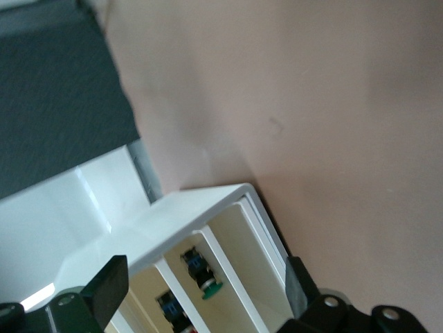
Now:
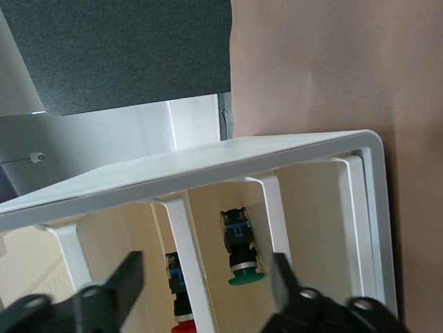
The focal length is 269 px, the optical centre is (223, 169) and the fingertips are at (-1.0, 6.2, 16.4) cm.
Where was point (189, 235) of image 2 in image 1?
[175, 278]
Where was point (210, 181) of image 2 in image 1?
[176, 242]
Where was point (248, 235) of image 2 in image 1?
[203, 263]
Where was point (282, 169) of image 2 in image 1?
[209, 220]
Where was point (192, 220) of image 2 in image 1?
[171, 268]
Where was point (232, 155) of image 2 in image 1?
[179, 221]
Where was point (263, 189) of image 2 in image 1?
[203, 235]
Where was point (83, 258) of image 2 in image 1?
[126, 323]
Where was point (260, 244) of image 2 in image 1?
[212, 265]
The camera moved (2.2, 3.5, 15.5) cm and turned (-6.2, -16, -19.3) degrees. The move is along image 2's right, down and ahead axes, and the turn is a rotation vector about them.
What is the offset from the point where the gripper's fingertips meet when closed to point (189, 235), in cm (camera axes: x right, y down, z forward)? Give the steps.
In image 1: (175, 278)
Lens distortion: small
Without the rotation = (175, 278) rotated by (6.2, 16, 19.3) degrees = (223, 235)
Disparity in x = 223 - 189 = 34 px
Pixels from centre = 223 - 223 = 0 px
Depth = (focal length * move right - pixels from centre * move ahead) / disparity = (269 * 2.2 - 0 * 15.5) / 34 = (591.8 - 0) / 34 = 591.8 / 34 = 17.4 cm
Right of the camera = (x - centre x) * depth / focal length = (189 - 223) * 17.4 / 269 = -2.2 cm
Down from the camera = (y - centre y) * depth / focal length = (235 - 169) * 17.4 / 269 = 4.3 cm
From the fingertips = (right, down, depth) - fingertips = (-2.2, 4.3, 17.4) - (-1.0, 6.2, 16.4) = (-1.2, -1.9, 1.0) cm
Is that point where the fingertips would close? no
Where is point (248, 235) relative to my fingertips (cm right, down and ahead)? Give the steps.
In image 1: (203, 263)
Lens distortion: small
Without the rotation = (203, 263) rotated by (6.2, 16, 19.3) degrees = (252, 233)
Disparity in x = 252 - 248 = 4 px, too small to triangulate
Estimated depth ~ 28.9 cm
Right of the camera = (x - centre x) * depth / focal length = (248 - 223) * 28.9 / 269 = 2.7 cm
Down from the camera = (y - centre y) * depth / focal length = (235 - 169) * 28.9 / 269 = 7.1 cm
From the fingertips = (right, down, depth) - fingertips = (2.7, 7.1, 28.9) - (-1.0, 6.2, 16.4) = (3.7, 0.9, 12.5) cm
Is that point where the fingertips would close? no
